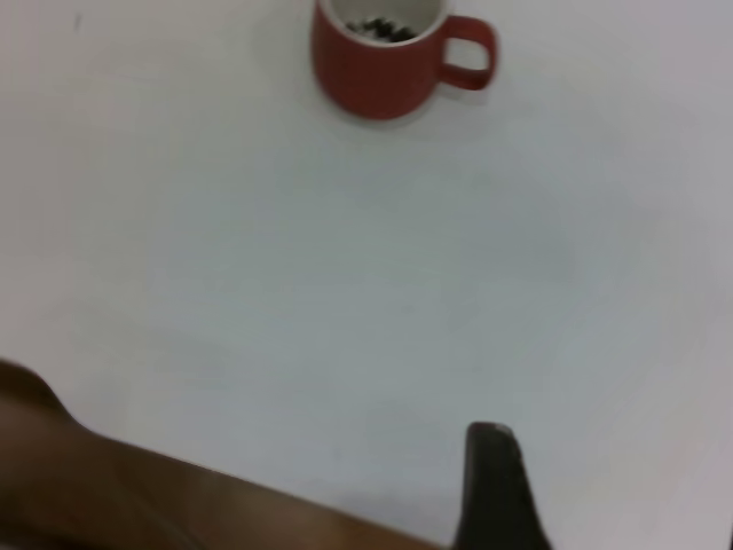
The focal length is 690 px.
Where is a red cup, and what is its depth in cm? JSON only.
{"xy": [385, 57], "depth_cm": 43.0}
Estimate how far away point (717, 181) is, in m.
0.502
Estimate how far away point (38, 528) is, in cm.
40.2
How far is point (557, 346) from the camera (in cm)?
46.3
